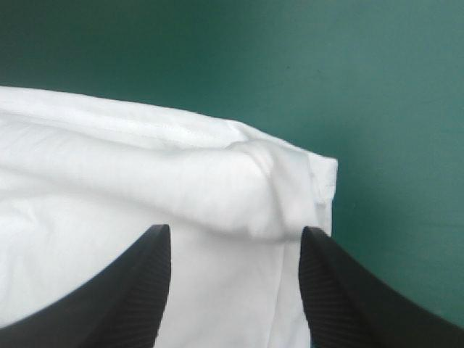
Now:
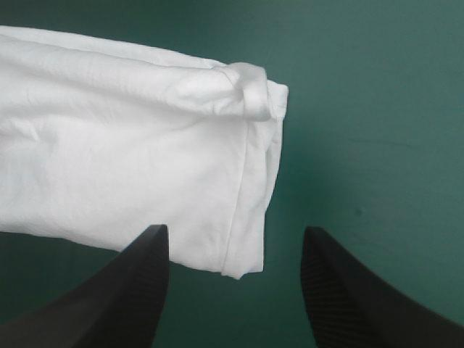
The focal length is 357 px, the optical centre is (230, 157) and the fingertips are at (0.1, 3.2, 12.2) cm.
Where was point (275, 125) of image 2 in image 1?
[322, 209]
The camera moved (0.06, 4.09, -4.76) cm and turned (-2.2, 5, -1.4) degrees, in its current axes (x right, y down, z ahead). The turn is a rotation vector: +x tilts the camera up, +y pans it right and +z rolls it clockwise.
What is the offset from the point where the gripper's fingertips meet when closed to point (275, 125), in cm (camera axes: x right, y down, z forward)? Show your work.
Match in image 1: (322, 209)
Lens distortion: small
Without the rotation = (322, 209) rotated by (2.2, -5, 1.4) degrees = (288, 196)
Disparity in y = 196 - 125 = 71 px
Pixels from centre = 196 - 157 = 39 px
Depth = (focal length · move down - pixels from centre · move ahead) / disparity = (357 · 4.09 - 39 · (-4.76)) / 71 = (1460.13 - (-185.64)) / 71 = 1645.77 / 71 = 23.2 cm
Right of the camera = (x - centre x) · depth / focal length = (275 - 230) · 23.2 / 357 = 2.9 cm
Down from the camera = (y - centre y) · depth / focal length = (125 - 157) · 23.2 / 357 = -2.1 cm
From the fingertips = (right, down, depth) - fingertips = (2.9, -2.1, 23.2) - (0.1, 3.2, 12.2) = (2.8, -5.3, 11.0) cm
Between the fingers? no
